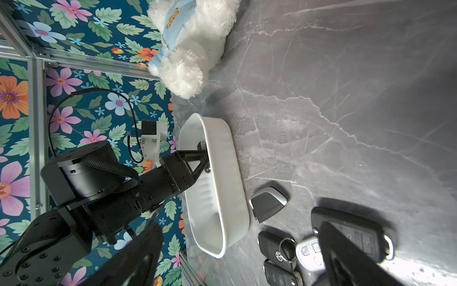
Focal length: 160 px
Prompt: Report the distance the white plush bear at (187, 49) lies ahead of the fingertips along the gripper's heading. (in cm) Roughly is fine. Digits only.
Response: 19

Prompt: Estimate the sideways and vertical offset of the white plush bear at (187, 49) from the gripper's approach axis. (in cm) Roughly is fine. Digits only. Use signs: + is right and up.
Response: [-7, 9]

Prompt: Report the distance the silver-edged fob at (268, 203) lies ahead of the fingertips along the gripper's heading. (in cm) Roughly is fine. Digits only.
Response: 11

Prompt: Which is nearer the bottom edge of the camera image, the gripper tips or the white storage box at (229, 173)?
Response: the gripper tips

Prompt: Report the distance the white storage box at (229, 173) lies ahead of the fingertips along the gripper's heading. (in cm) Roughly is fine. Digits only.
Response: 16

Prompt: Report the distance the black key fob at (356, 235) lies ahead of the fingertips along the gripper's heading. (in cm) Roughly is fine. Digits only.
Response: 3

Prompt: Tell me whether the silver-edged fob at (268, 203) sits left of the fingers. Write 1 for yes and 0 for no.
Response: 0

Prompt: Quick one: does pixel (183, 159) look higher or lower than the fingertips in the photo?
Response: higher

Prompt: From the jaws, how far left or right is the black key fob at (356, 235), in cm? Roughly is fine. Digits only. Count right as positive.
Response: 11

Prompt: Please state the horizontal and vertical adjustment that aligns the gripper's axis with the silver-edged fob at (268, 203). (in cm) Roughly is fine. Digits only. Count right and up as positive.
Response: [5, -10]

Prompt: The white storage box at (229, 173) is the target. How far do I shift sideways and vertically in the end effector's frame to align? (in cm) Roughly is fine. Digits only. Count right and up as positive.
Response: [-1, -9]

